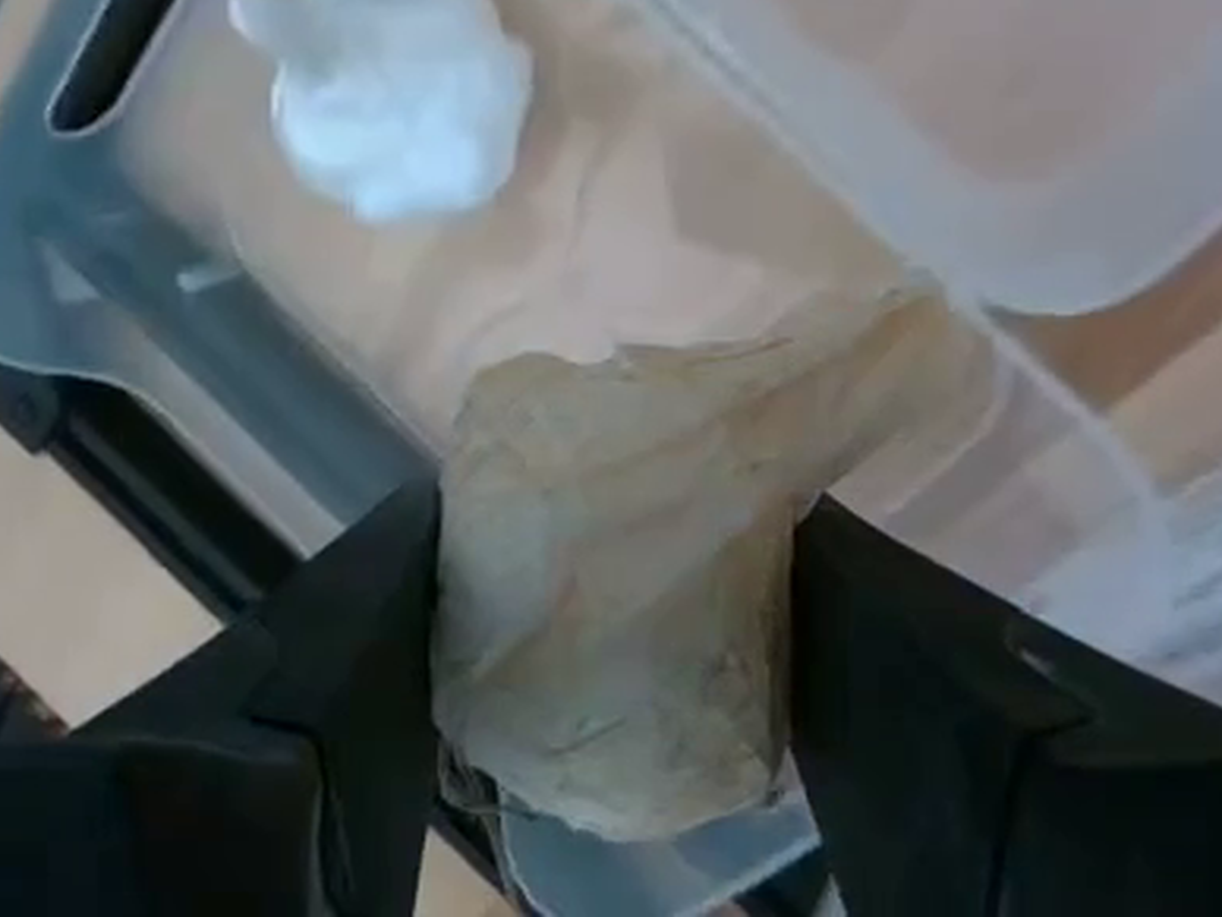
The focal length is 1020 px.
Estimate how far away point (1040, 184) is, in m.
0.205
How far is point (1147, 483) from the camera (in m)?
0.214
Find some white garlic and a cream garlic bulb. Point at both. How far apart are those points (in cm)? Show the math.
White garlic: at (401, 83), depth: about 19.4 cm
Cream garlic bulb: at (609, 575), depth: about 8.7 cm
Gap across the image: about 7.7 cm
Depth gap = 19.4 - 8.7 = 10.7 cm
Straight-line distance = sqrt(gap across the image^2 + depth gap^2) = sqrt(7.7^2 + 10.7^2) = 13.2 cm
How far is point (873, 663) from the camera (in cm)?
7.5
